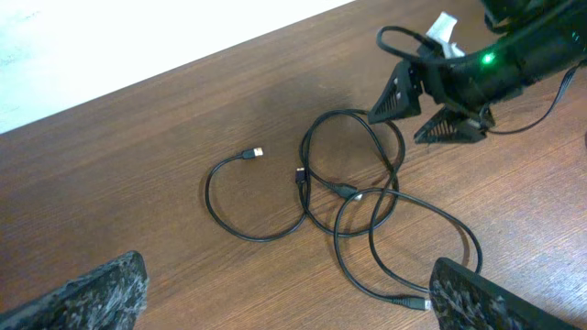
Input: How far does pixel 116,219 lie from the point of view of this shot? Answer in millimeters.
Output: Around 450 millimetres.
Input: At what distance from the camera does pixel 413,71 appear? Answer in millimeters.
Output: Looks like 332 millimetres.
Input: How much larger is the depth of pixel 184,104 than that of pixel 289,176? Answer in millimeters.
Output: Just about 89 millimetres.
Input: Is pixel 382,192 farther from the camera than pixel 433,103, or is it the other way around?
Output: Pixel 433,103 is further.
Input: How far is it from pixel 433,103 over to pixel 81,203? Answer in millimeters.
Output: Roughly 609 millimetres.
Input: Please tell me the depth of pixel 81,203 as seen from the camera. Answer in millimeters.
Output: About 468 millimetres from the camera.
